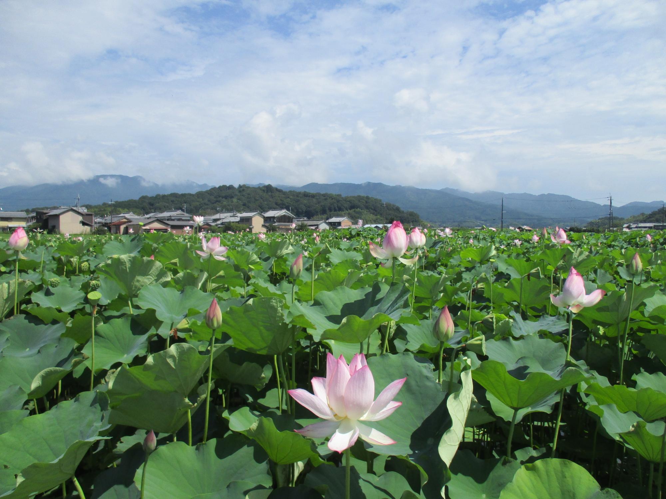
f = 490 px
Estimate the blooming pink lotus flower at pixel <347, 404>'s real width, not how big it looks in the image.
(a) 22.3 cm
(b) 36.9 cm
a
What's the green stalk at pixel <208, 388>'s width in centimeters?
1.0 cm.
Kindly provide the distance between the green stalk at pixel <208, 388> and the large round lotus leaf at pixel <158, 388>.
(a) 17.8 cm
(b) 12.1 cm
b
